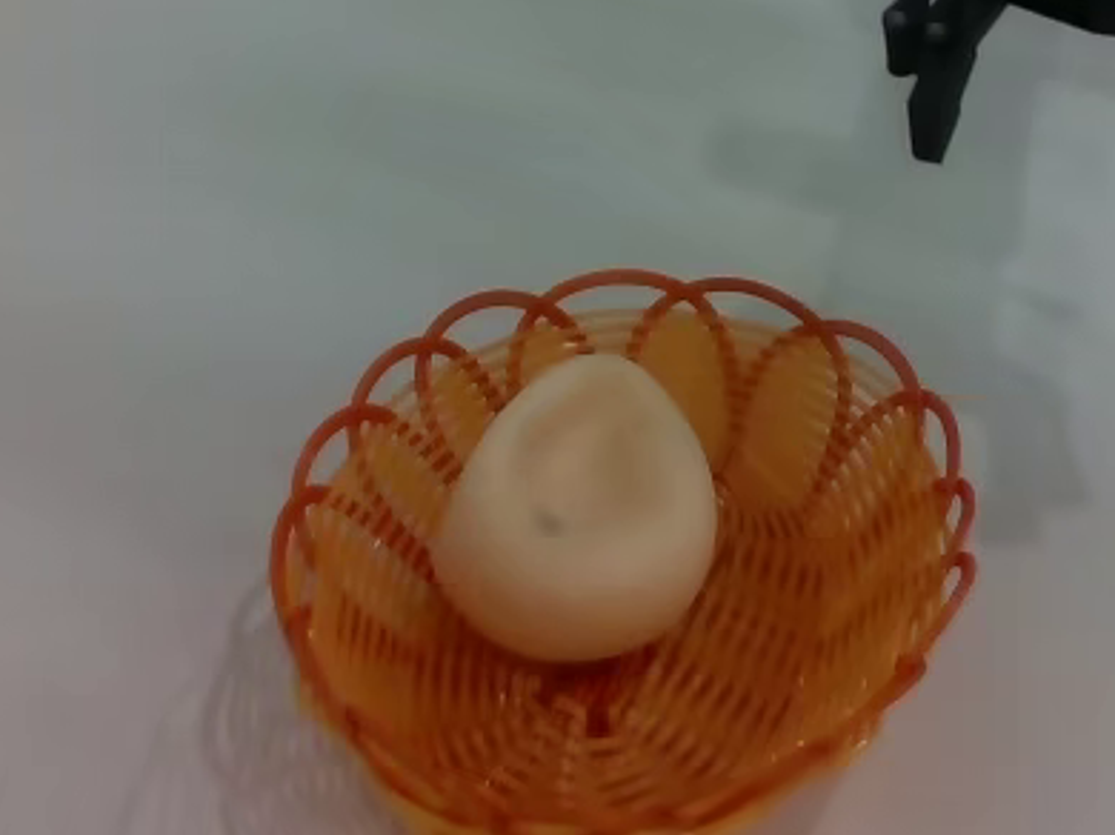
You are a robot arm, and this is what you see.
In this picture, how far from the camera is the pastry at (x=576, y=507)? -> Around 34.3cm.
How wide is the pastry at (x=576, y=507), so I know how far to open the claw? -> 5.2cm wide.
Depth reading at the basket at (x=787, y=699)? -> Its depth is about 33.8cm.
